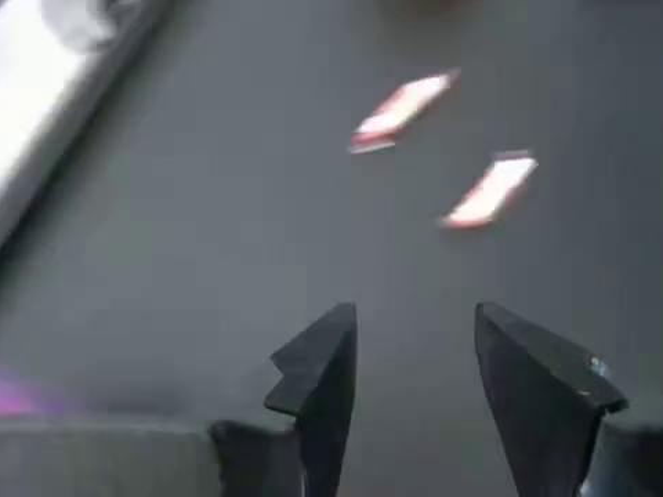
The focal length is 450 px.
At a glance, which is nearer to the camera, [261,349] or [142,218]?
[261,349]

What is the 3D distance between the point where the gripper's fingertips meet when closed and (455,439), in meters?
0.202

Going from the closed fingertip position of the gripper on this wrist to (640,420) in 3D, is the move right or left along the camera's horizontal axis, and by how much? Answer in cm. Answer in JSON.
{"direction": "right", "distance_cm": 1.7}

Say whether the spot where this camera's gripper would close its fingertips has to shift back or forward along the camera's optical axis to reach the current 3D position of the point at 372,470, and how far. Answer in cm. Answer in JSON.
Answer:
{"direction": "forward", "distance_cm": 16.2}

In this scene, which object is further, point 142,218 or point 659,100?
point 659,100

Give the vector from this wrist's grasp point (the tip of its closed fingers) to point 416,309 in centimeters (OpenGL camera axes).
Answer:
(3.7, -2.1, -19.1)

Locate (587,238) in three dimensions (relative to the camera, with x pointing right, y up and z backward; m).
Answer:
(0.189, 0.008, -0.312)

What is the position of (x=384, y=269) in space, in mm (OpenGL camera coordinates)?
(37, -15, -307)

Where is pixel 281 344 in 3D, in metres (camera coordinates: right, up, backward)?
(-0.032, -0.062, -0.293)

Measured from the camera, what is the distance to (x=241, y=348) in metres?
0.293

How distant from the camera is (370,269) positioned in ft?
1.009

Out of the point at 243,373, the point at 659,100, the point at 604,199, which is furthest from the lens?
the point at 659,100

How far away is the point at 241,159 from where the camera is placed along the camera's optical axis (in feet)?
1.096

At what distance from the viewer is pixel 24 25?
369 millimetres

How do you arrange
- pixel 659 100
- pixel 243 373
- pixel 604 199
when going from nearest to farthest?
pixel 243 373
pixel 604 199
pixel 659 100

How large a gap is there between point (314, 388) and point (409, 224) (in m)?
0.261

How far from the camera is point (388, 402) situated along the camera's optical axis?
28.1cm

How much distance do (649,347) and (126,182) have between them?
0.383 m

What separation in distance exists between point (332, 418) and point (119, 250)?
0.279m

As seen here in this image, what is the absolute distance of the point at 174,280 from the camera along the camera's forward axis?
0.307 m

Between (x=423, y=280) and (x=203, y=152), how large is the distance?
183 millimetres

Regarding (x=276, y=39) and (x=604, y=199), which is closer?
(x=604, y=199)

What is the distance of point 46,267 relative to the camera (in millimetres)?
311

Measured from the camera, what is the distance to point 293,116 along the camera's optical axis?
0.344 metres

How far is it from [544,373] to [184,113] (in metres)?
0.334

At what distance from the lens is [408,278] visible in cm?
30.5

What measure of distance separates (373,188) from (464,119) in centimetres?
9.5
